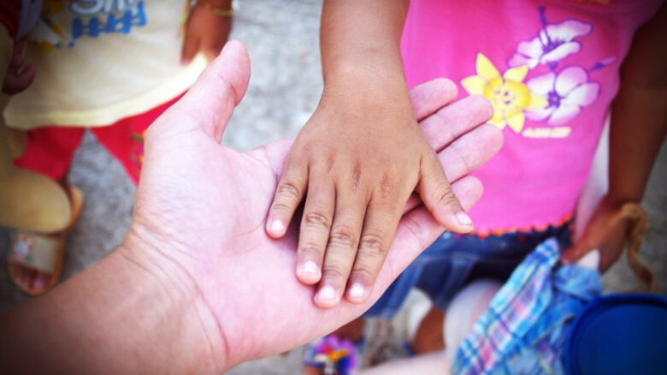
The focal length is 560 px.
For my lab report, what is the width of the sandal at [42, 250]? 0.060 m
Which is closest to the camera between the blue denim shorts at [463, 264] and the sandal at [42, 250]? the blue denim shorts
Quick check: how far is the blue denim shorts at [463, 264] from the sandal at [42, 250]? 0.434 m
